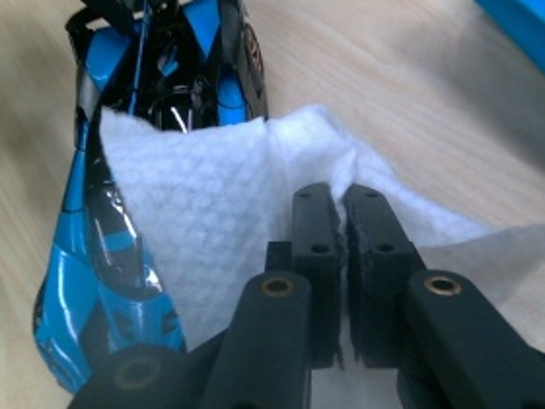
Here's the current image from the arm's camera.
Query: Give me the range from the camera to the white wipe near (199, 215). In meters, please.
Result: 0.098 meters, roughly.
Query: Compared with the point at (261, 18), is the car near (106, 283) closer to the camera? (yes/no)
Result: Yes.
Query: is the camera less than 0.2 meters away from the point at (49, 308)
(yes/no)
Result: Yes.
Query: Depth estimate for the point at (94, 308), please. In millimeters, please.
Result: It's about 117 millimeters away.
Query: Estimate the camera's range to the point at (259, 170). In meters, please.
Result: Roughly 0.100 meters.
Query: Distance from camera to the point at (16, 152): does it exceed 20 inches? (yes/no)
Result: No.
